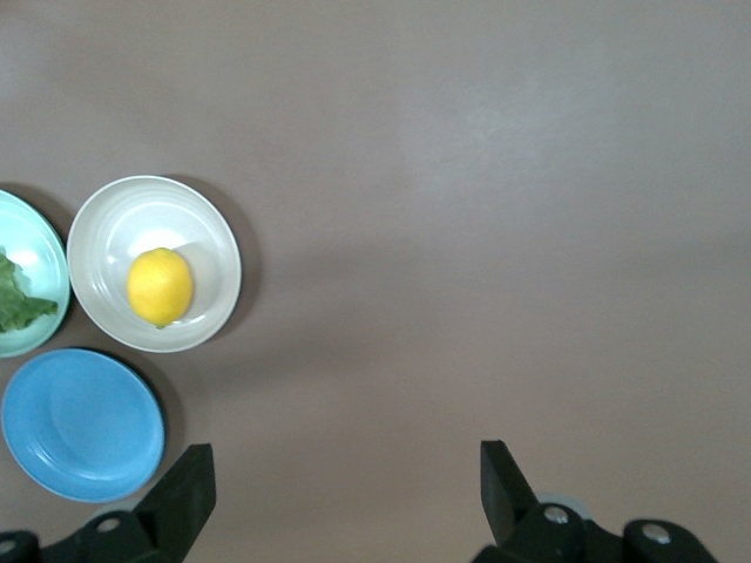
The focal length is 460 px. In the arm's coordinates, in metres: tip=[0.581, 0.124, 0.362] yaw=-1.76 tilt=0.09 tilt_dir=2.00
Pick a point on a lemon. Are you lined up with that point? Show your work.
Lemon: pixel (160, 282)
Going straight down, the gripper lands at: (389, 283)
Gap right in the image: about -0.232 m
Gap up in the image: about 0.011 m
Image right, in the arm's axes = (cos(yaw), sin(yaw)) = (cos(-1.76), sin(-1.76)) = (-0.188, -0.982)
Image up, in the arm's axes = (-sin(yaw), cos(yaw)) = (0.982, -0.188)
Move = gap right * image right + gap up * image up = -0.232 * (-0.188, -0.982) + 0.011 * (0.982, -0.188) = (0.054, 0.226) m
New position = tip + move = (0.581, 0.124) + (0.054, 0.226) = (0.635, 0.350) m
Distance to move = sqrt(0.054^2 + 0.226^2) = 0.232 m
Lined up (within 0.02 m)? 0.232 >= 0.02, so no
